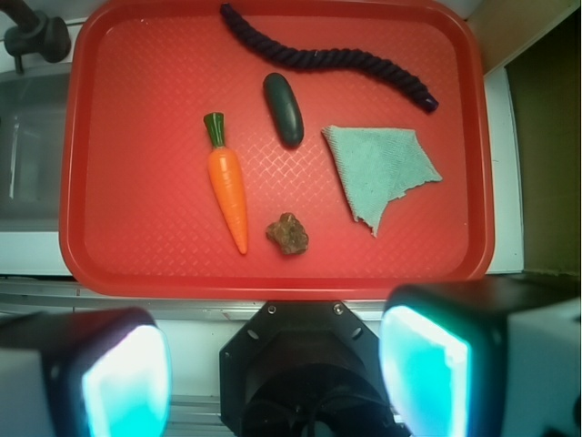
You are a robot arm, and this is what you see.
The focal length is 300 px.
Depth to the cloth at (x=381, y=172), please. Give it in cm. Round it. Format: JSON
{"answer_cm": 27}

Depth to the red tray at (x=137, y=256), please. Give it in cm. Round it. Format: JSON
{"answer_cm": 28}

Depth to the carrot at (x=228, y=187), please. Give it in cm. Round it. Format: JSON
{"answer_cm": 26}

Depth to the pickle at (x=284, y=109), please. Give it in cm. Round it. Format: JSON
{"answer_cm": 27}

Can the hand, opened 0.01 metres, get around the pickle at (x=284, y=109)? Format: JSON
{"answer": false}

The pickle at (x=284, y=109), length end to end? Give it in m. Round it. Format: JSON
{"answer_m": 0.07}

